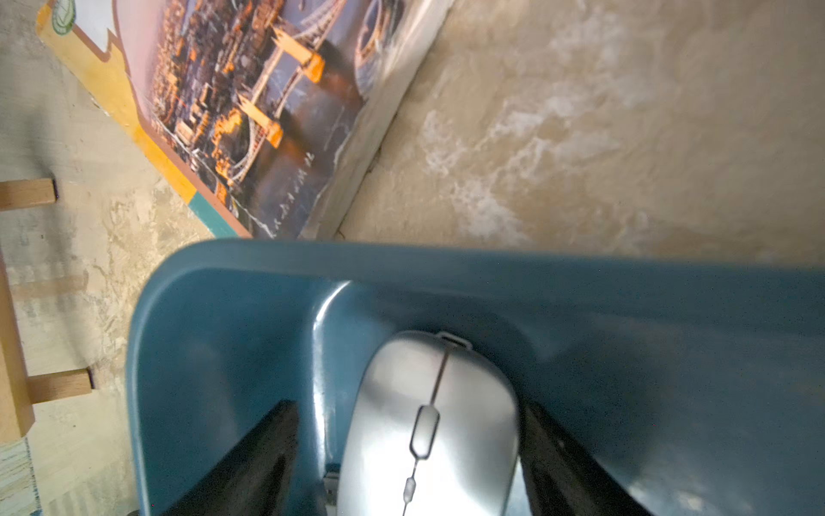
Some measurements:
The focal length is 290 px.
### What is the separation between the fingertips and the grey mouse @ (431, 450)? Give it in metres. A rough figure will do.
0.01 m

